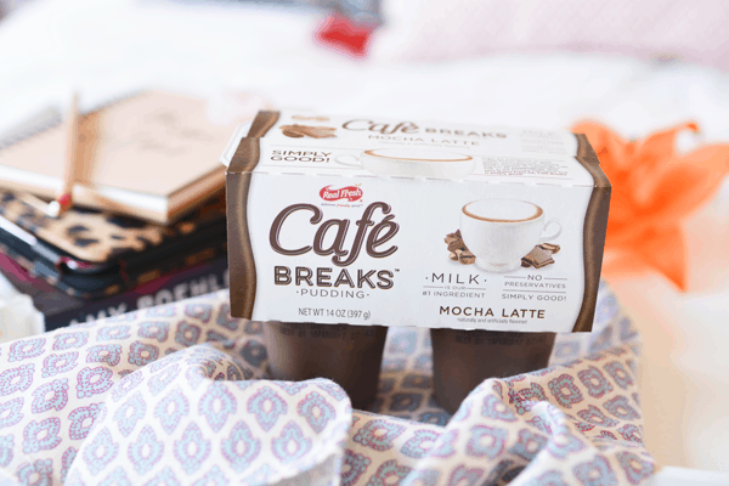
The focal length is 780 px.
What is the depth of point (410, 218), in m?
0.26
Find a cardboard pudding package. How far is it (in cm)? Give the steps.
Pixel: (412, 243)
Endpoints: (230, 236), (602, 254)
Span in the image = sqrt((602 - 230)^2 + (254 - 236)^2) = 372 px
Physical span: about 12.8 cm
Distance = focal length * physical span / span in the image = 780 * 12.8 / 372 = 26.8 cm
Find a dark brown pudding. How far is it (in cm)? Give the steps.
Pixel: (482, 359)
Endpoints: (433, 372), (553, 342)
Span in the image = sqrt((553 - 433)^2 + (372 - 342)^2) = 124 px
Physical span: about 4.8 cm
Distance = focal length * physical span / span in the image = 780 * 4.8 / 124 = 30.2 cm
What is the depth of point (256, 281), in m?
0.27
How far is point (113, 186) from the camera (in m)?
0.39
